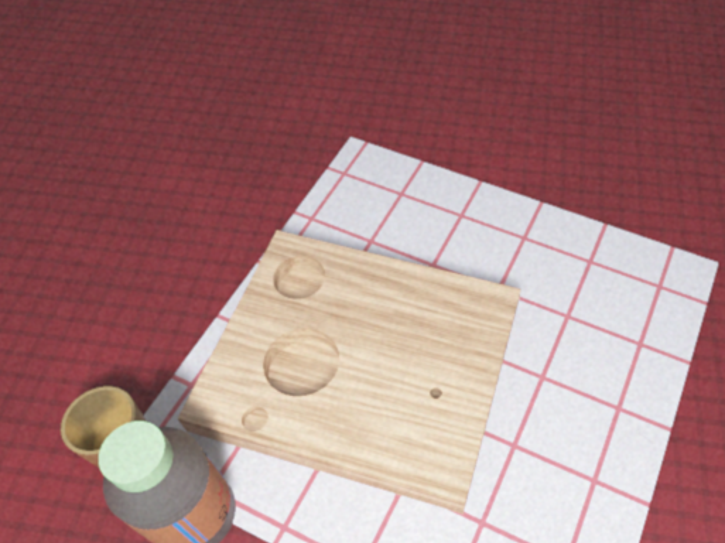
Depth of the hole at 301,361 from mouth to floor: 0.7 inches
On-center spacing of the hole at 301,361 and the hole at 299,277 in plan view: 2.6 inches
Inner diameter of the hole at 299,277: 1.4 inches
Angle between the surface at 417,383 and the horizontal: 0 deg
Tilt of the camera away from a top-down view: 35 deg
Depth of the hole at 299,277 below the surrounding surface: 0.6 inches
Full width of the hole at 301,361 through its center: 1.9 inches
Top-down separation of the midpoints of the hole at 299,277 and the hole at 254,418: 4.1 inches
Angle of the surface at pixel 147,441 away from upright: 90 deg
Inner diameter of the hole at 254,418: 0.6 inches
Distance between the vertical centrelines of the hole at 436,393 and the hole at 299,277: 5.0 inches
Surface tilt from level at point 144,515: 59 deg
